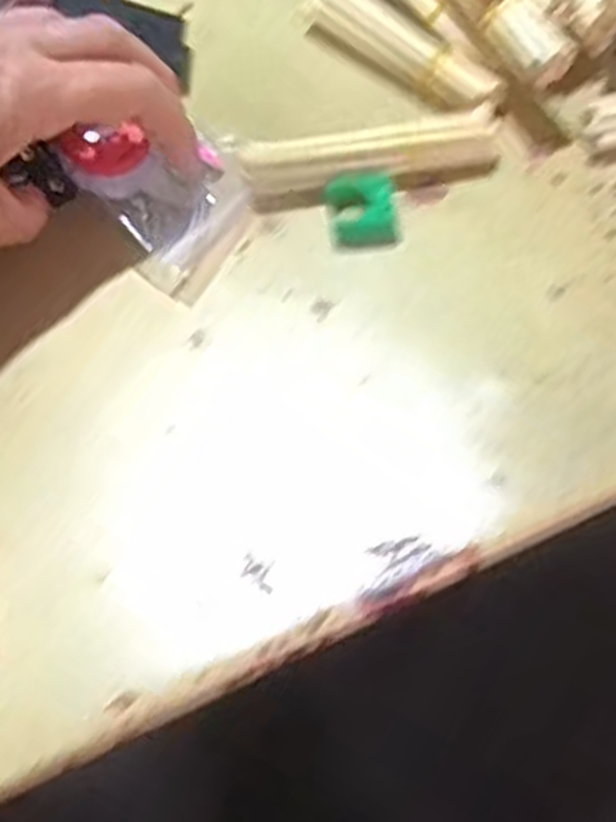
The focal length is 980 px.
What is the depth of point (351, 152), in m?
0.390
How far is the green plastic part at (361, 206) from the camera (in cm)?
38.7
